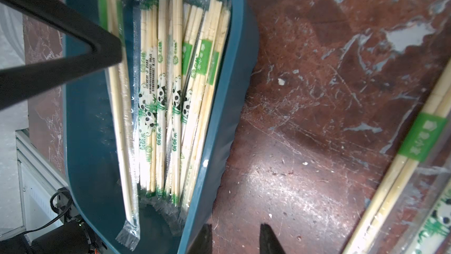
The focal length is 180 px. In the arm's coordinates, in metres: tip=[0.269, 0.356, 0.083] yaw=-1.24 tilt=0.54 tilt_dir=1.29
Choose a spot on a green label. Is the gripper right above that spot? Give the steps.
Green label: at (428, 125)
Where the gripper would land: (271, 178)
Gap right in the picture ~ 0.094 m
Gap up in the picture ~ 0.052 m
Picture right, in the arm's axes = (cos(yaw), sin(yaw)) = (cos(-1.24), sin(-1.24)) = (0.325, -0.946)
Picture up, in the arm's axes = (-sin(yaw), cos(yaw)) = (0.946, 0.325)
Move = gap right * picture right + gap up * picture up = 0.094 * (0.325, -0.946) + 0.052 * (0.946, 0.325) = (0.080, -0.072) m
Target = tip + move = (0.269, 0.356) + (0.080, -0.072) = (0.349, 0.284) m
Length of the move = sqrt(0.080**2 + (-0.072)**2) = 0.108 m
Lined up (within 0.02 m)? 0.108 >= 0.02, so no
